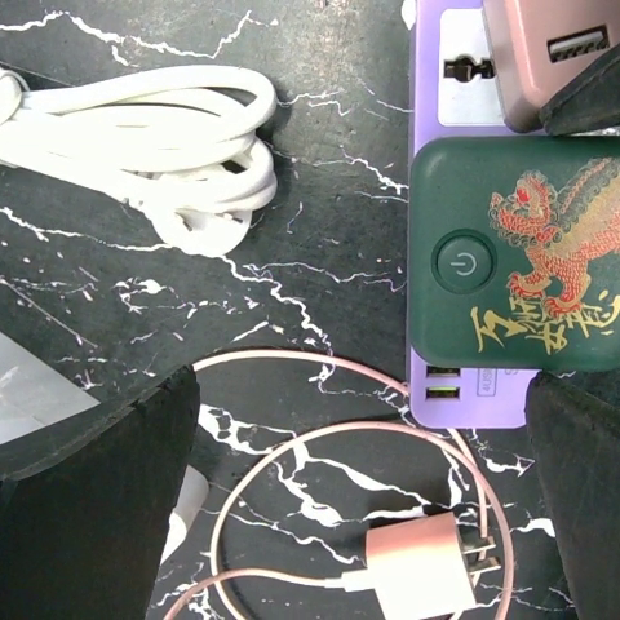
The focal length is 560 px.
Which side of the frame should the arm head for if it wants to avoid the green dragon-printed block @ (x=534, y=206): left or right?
left
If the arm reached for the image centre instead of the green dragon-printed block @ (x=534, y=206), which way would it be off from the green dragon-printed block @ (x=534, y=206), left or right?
left
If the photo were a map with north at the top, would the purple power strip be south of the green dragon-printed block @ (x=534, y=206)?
no
